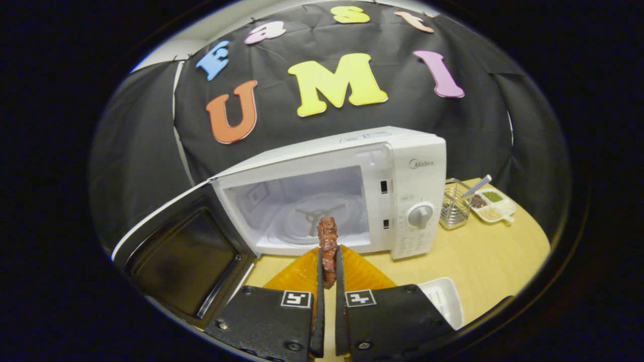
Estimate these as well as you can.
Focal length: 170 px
What's the distance from my viewpoint to the spot at pixel (233, 268) (cm)? Reply in plain English.
Looks like 25.7 centimetres.
Need the closer of the spot at pixel (459, 162) and the spot at pixel (235, 256) to the camera. Reply in plain English.
The spot at pixel (235, 256) is closer to the camera.
Estimate the distance between the camera and the spot at pixel (262, 80). Measure in cm. Reply in plain English.
Roughly 49.3 centimetres from the viewpoint.
Taking depth into account, what's the distance between the spot at pixel (448, 214) and the spot at pixel (235, 256) (cm)? Reply in plain English.
About 52.1 centimetres apart.
I'd like to know which is nearer the camera: the spot at pixel (331, 69) or the spot at pixel (448, 214). Reply in plain English.
The spot at pixel (448, 214) is the nearer one.
Guess how far the spot at pixel (348, 131) is from the lens. Measure in cm. Reply in plain English.
Close to 56.2 centimetres.
What's the 3D distance the spot at pixel (331, 69) to the spot at pixel (459, 162) (cm)? Reply in plain English.
I get 69.3 centimetres.
